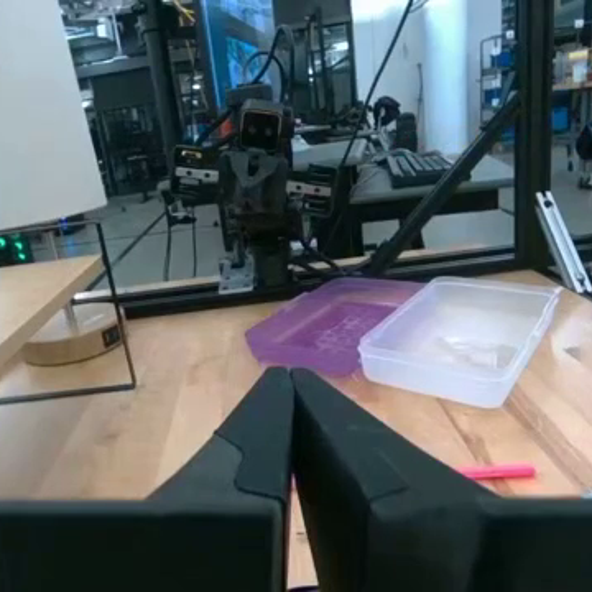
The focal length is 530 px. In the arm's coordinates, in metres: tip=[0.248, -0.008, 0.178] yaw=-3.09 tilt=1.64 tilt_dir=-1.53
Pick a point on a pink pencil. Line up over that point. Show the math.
Pink pencil: at (507, 471)
Where the gripper would land: below the image
Offset right in the image ≈ 0.141 m
Offset up in the image ≈ 0.208 m
Image right, in the arm's axes = (cos(yaw), sin(yaw)) = (cos(-3.09), sin(-3.09)) = (-0.999, -0.052)
Image up, in the arm's axes = (-sin(yaw), cos(yaw)) = (0.052, -0.999)
Move = offset right × image right + offset up × image up = 0.141 × (-0.999, -0.052) + 0.208 × (0.052, -0.999) = (-0.130, -0.215) m
Goal = tip + move = (0.248, -0.008) + (-0.130, -0.215) = (0.118, -0.223) m
Distance to move = √((-0.130)² + (-0.215)²) = 0.251 m
Lined up already (within 0.02 m)? 0.251 ≥ 0.02, so no
